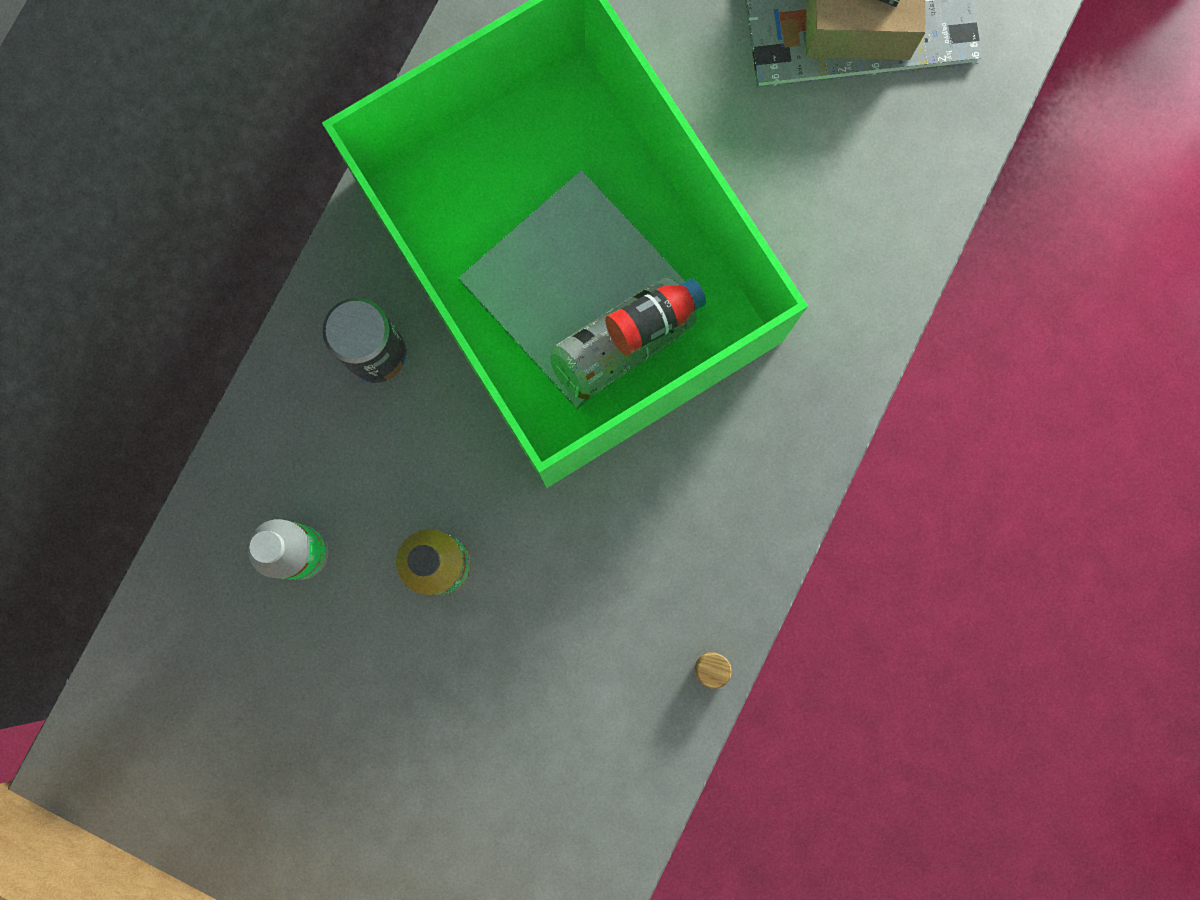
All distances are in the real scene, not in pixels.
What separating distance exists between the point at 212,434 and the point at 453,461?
26.0cm

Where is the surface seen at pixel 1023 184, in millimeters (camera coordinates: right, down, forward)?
(778, -488, 2346)

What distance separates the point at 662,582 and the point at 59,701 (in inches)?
25.33

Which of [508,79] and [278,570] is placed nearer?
[278,570]

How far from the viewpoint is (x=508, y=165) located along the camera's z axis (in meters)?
1.401

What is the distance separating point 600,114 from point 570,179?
3.51 inches

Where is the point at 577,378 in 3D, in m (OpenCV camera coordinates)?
(-0.022, -0.071, 1.263)

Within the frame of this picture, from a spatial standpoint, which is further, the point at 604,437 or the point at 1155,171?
the point at 1155,171

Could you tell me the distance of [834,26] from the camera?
1.336m

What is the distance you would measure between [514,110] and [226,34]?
0.312 meters

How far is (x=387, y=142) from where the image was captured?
134.2cm

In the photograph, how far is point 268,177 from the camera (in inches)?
60.65

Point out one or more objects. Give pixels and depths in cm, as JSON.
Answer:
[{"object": "can", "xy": [364, 340], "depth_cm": 125.6}]

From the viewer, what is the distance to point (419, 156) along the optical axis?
4.599 feet

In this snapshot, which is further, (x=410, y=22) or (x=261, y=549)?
(x=410, y=22)

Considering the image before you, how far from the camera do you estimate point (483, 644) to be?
1342 mm

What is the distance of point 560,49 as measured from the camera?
1379mm

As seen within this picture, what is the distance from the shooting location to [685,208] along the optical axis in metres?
1.395
